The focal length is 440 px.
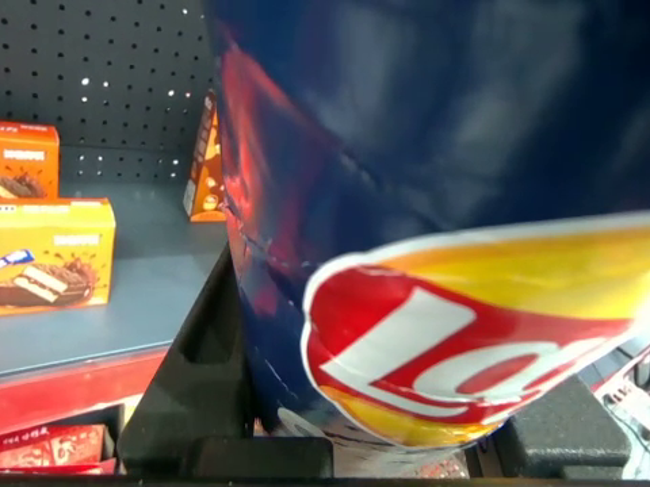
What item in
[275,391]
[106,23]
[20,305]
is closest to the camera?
[275,391]

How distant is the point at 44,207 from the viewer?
0.350 metres

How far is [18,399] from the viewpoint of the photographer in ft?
1.095

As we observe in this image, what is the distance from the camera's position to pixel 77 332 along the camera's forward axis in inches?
15.04

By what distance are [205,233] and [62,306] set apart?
193mm

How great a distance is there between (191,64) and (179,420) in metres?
0.532

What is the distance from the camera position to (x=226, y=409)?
0.244 feet

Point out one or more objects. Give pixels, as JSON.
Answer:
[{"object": "dark blue canister", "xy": [455, 176]}]

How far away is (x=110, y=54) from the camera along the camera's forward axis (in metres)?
0.478

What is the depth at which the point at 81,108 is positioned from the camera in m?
0.497

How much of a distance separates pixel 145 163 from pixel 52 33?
176 mm

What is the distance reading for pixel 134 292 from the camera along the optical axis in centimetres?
43.8

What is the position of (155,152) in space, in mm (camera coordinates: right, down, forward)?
(-221, -118, 571)

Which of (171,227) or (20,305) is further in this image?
(171,227)

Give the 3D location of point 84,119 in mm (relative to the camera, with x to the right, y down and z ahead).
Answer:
(-279, -144, 508)

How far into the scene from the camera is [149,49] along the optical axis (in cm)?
49.4

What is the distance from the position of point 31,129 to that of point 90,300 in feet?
0.608

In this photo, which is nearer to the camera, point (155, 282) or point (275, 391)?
point (275, 391)
